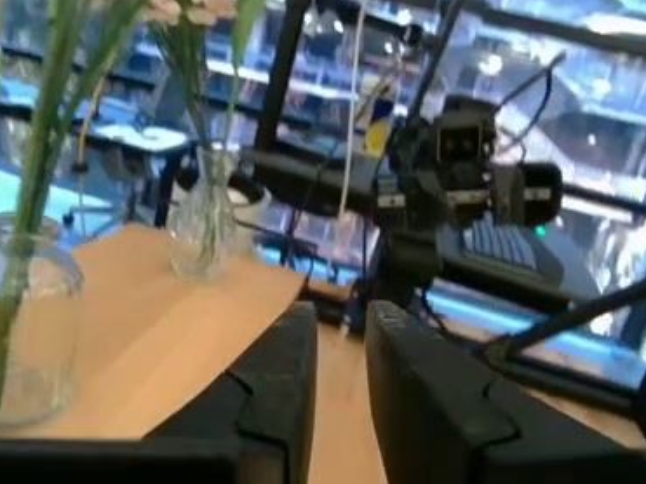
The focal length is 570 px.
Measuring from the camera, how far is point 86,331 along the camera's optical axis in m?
0.36

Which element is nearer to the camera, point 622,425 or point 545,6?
point 622,425

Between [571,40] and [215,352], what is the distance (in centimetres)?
366.8

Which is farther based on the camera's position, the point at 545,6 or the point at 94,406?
the point at 545,6

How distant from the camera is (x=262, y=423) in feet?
0.20

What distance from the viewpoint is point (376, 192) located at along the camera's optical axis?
24.53 inches

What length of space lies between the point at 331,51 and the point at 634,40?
5.755ft

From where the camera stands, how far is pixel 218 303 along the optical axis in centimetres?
45.1

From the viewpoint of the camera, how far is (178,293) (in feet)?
1.48

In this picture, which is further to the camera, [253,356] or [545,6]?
[545,6]

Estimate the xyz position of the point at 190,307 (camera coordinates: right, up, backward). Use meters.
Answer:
(-0.104, -0.051, -0.432)

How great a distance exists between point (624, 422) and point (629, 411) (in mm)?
29

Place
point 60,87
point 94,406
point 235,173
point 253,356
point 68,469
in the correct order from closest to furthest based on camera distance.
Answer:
point 68,469 → point 253,356 → point 60,87 → point 94,406 → point 235,173

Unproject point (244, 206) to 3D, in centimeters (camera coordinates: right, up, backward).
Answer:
(-9.2, 4.1, -64.5)

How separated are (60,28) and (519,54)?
12.001ft

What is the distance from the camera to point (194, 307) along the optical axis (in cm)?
43.3

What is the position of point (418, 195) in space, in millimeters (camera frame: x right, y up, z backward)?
(97, 48, -595)

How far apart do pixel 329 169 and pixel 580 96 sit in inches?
113.48

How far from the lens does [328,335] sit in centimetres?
80.7

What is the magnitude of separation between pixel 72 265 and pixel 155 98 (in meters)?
2.85

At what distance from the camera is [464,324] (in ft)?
3.01

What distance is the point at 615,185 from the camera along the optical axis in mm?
3644

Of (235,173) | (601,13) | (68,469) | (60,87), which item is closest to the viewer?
(68,469)
